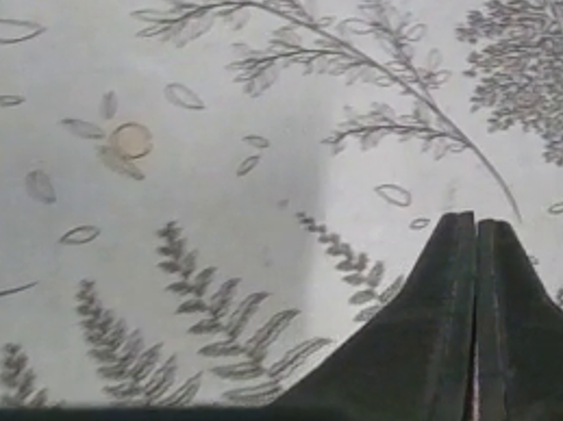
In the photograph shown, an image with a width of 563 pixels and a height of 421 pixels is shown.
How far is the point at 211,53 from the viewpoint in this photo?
0.680 feet

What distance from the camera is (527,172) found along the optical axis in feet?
0.73

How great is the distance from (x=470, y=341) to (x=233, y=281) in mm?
119

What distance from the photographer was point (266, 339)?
212 mm

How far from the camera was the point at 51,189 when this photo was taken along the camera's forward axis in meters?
0.20

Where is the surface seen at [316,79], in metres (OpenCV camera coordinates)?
(0.008, -0.030, 0.212)

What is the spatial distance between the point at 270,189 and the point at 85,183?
0.04 metres

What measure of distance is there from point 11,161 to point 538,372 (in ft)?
0.46

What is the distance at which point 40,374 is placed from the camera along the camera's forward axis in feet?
0.67

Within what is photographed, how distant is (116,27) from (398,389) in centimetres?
13.9

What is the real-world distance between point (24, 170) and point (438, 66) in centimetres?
9.1

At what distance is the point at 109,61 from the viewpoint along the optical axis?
0.20m

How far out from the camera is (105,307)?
0.672 feet

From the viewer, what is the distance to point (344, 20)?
213 millimetres

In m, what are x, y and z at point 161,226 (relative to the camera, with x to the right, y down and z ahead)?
(-0.024, 0.003, 0.206)

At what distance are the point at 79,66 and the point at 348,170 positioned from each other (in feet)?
0.20

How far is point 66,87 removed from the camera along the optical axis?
20.2 cm

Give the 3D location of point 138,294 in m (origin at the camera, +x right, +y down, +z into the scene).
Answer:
(-0.028, 0.017, 0.206)
